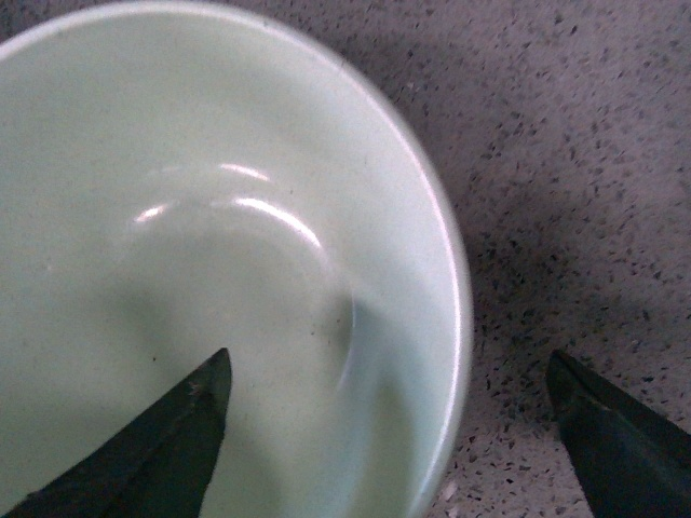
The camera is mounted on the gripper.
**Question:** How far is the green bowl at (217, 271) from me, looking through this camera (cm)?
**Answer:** 13.9cm

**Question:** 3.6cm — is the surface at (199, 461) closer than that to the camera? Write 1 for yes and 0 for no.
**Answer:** 0

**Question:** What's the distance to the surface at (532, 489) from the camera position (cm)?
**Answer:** 12.1cm

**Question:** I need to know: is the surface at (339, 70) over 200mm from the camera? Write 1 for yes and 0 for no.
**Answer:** 0

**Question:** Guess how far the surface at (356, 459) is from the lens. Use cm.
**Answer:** 10.9cm

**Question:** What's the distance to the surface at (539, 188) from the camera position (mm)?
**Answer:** 131mm

